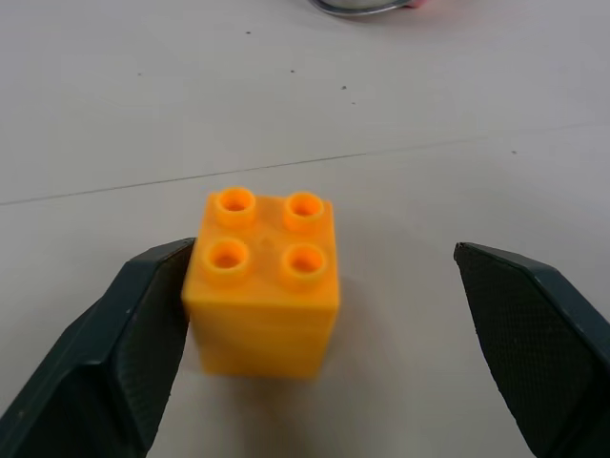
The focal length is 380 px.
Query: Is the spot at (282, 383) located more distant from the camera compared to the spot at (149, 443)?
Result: Yes.
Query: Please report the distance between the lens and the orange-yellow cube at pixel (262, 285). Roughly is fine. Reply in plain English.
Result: Relative to the camera, the orange-yellow cube at pixel (262, 285) sits at a depth of 3 inches.
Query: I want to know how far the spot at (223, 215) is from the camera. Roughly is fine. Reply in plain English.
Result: Relative to the camera, the spot at (223, 215) sits at a depth of 4 inches.
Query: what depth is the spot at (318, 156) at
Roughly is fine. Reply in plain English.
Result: The spot at (318, 156) appears at a camera distance of 7 inches.
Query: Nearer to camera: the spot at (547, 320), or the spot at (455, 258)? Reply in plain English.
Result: In the depth comparison of the spot at (547, 320) and the spot at (455, 258), the closer one is the spot at (547, 320).
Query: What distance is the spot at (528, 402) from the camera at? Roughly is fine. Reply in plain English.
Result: The image puts the spot at (528, 402) at a depth of 3 inches.
